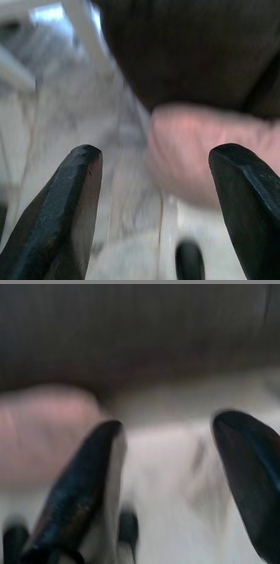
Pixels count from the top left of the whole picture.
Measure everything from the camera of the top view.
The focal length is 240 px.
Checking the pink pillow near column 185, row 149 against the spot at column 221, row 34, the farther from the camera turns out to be the pink pillow near column 185, row 149.
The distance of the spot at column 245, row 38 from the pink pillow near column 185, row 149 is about twenty centimetres.
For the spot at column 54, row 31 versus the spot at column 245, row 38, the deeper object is the spot at column 54, row 31.
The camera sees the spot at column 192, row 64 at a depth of twenty-seven centimetres.
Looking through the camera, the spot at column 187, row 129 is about thirty-seven centimetres away.
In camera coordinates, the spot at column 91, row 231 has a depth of eight centimetres.
